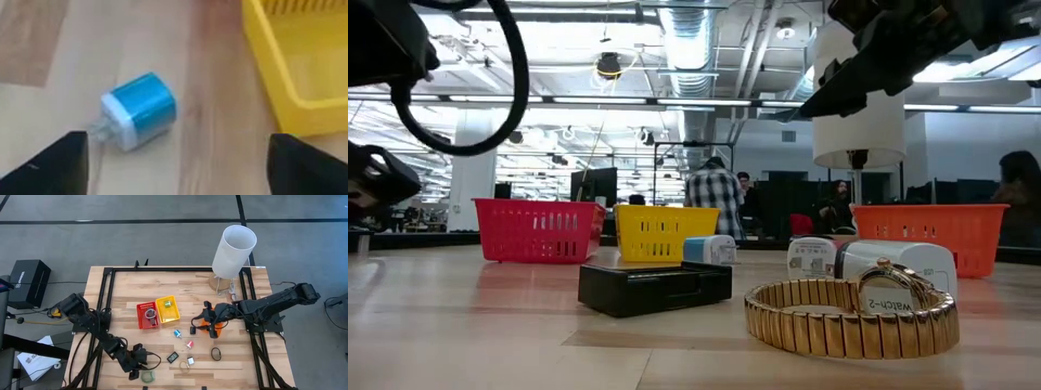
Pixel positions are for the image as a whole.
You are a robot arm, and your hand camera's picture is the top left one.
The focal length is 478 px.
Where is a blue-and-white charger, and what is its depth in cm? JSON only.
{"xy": [140, 110], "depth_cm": 25.7}
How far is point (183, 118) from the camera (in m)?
0.287
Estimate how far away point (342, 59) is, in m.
0.311
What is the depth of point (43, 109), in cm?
29.1
